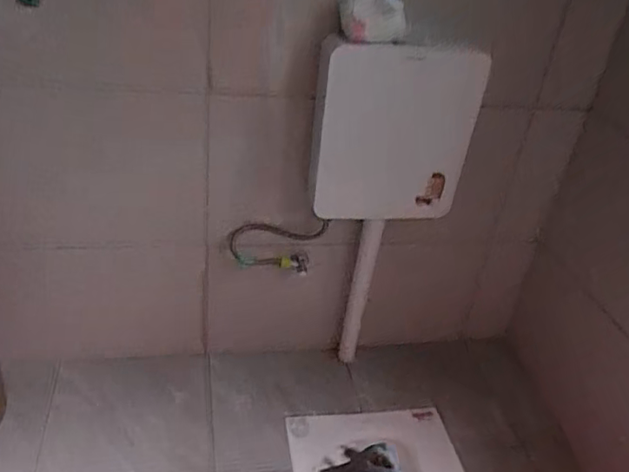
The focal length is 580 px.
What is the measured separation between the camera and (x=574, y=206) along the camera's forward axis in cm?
161.0

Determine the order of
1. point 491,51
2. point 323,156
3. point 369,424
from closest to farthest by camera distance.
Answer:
point 491,51
point 323,156
point 369,424

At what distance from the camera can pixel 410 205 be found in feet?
4.504

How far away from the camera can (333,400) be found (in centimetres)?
157.4

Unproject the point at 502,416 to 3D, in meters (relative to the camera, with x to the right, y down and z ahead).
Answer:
(0.494, 0.476, 1.528)

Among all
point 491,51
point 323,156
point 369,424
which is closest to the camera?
point 491,51

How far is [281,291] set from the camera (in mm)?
1588

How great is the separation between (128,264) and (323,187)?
59.8 centimetres

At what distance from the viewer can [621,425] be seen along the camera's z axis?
138.4 centimetres

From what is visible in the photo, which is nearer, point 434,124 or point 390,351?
point 434,124

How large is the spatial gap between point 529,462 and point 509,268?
0.537m

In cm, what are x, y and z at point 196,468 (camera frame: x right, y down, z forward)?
(-28.8, 57.0, 142.1)

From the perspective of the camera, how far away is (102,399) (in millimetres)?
1519

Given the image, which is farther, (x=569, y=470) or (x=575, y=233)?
(x=575, y=233)

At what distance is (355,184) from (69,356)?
0.933m

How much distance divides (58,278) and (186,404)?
495 millimetres

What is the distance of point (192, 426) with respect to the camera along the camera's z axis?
150.6 cm

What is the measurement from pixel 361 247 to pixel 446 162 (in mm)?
311

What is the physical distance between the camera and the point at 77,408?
148.6cm

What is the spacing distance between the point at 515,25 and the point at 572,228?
702 mm

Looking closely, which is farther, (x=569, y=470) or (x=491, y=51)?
(x=569, y=470)

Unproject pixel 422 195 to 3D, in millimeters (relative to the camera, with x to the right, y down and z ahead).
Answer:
(252, -94, 1355)

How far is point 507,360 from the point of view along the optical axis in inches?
61.42
